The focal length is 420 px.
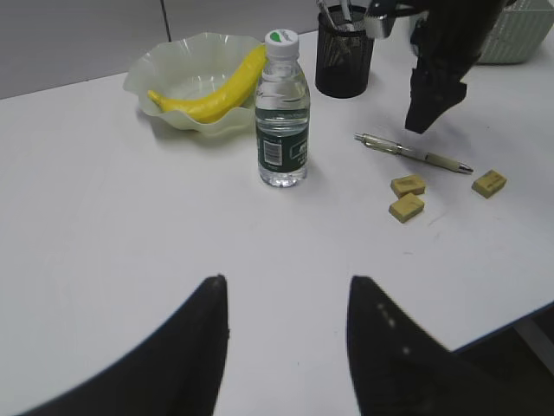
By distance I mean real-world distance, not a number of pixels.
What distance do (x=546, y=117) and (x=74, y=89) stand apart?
26.36 inches

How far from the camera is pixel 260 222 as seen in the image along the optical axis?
45.8cm

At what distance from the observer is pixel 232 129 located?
0.57 metres

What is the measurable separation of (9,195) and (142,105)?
18.2 cm

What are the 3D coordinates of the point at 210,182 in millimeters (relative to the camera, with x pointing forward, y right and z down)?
(502, -79, -12)

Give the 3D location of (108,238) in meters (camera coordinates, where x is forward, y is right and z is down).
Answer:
(0.444, -0.175, 0.048)

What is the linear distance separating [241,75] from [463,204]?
0.32 metres

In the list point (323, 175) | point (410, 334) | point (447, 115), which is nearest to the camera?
point (410, 334)

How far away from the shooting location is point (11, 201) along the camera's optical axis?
483mm

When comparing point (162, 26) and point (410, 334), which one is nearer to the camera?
point (410, 334)

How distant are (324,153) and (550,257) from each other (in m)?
0.26

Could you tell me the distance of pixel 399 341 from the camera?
0.08 m

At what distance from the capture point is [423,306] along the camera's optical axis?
1.274ft

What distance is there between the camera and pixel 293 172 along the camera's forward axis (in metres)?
0.48

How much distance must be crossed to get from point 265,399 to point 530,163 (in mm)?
411

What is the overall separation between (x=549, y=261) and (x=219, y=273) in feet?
1.06

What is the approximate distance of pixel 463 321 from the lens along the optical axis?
14.86 inches

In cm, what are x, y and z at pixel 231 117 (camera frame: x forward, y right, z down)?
(52.7, -5.7, -9.3)

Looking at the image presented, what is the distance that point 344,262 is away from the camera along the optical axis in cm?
42.1

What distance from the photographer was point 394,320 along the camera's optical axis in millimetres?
92

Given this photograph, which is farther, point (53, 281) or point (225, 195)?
point (225, 195)

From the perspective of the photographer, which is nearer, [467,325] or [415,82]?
[467,325]

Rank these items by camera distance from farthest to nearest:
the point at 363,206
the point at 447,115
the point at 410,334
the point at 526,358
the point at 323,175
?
the point at 526,358 → the point at 447,115 → the point at 323,175 → the point at 363,206 → the point at 410,334
